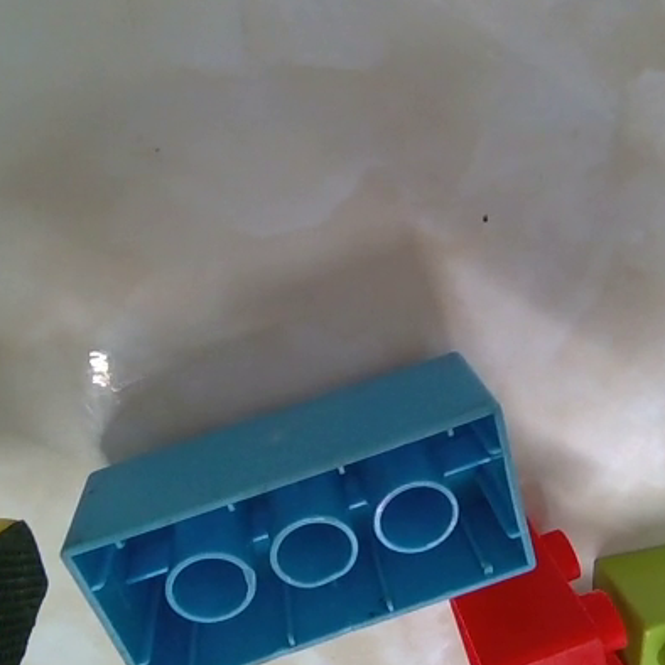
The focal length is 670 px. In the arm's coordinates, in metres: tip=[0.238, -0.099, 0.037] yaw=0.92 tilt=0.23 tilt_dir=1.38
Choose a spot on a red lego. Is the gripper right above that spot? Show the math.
Red lego: at (547, 647)
Spot straight below the gripper: (355, 530)
Gap right in the image ~ 0.029 m
Gap up in the image ~ -0.020 m
Image right, in the arm's axes = (cos(yaw), sin(yaw)) = (cos(0.92), sin(0.92)) = (0.606, 0.796)
Image up, in the arm's axes = (-sin(yaw), cos(yaw)) = (-0.796, 0.606)
Move = gap right * image right + gap up * image up = 0.029 * (0.606, 0.796) + (-0.020) * (-0.796, 0.606) = (0.033, 0.011) m
Target = tip + move = (0.238, -0.099) + (0.033, 0.011) = (0.271, -0.088) m
Length of the move = sqrt(0.033**2 + 0.011**2) = 0.035 m
Lined up (within 0.02 m)? 0.035 >= 0.02, so no
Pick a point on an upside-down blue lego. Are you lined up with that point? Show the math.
Upside-down blue lego: at (302, 535)
Spot straight below the gripper: (355, 530)
Gap right in the image ~ -0.008 m
Gap up in the image ~ -0.005 m
Image right, in the arm's axes = (cos(yaw), sin(yaw)) = (cos(0.92), sin(0.92)) = (0.606, 0.796)
Image up, in the arm's axes = (-sin(yaw), cos(yaw)) = (-0.796, 0.606)
Move = gap right * image right + gap up * image up = -0.008 * (0.606, 0.796) + (-0.005) * (-0.796, 0.606) = (-0.001, -0.009) m
Target = tip + move = (0.238, -0.099) + (-0.001, -0.009) = (0.237, -0.108) m
Length of the move = sqrt((-0.001)**2 + (-0.009)**2) = 0.009 m
Lined up (within 0.02 m)? 0.009 < 0.02, so yes
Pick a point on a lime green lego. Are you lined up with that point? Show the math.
Lime green lego: at (657, 647)
Spot straight below the gripper: (355, 530)
Gap right in the image ~ 0.058 m
Gap up in the image ~ -0.037 m
Image right, in the arm's axes = (cos(yaw), sin(yaw)) = (cos(0.92), sin(0.92)) = (0.606, 0.796)
Image up, in the arm's axes = (-sin(yaw), cos(yaw)) = (-0.796, 0.606)
Move = gap right * image right + gap up * image up = 0.058 * (0.606, 0.796) + (-0.037) * (-0.796, 0.606) = (0.065, 0.024) m
Target = tip + move = (0.238, -0.099) + (0.065, 0.024) = (0.303, -0.075) m
Length of the move = sqrt(0.065**2 + 0.024**2) = 0.069 m
Lined up (within 0.02 m)? 0.069 >= 0.02, so no
